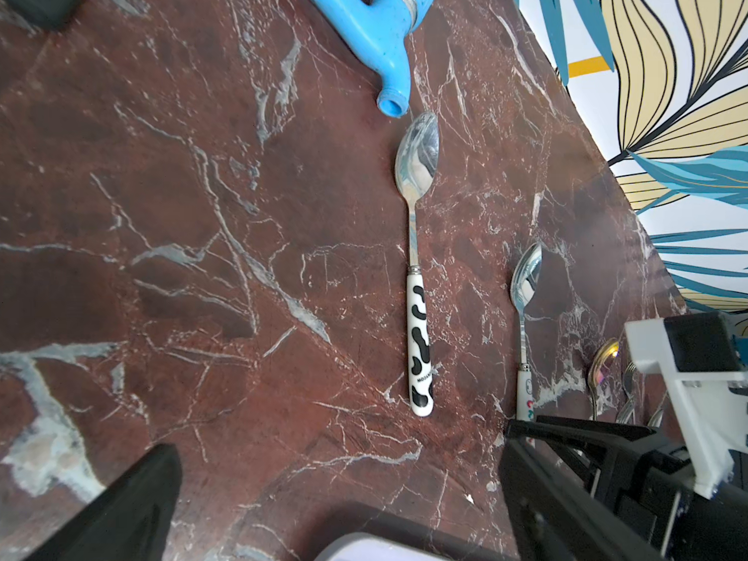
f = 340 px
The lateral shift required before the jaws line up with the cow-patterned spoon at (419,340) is 5.0 centimetres to the right.
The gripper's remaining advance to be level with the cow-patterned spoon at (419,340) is 10.7 centimetres.
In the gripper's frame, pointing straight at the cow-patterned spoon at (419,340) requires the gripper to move down.
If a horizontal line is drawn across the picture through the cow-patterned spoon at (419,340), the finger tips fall below it.
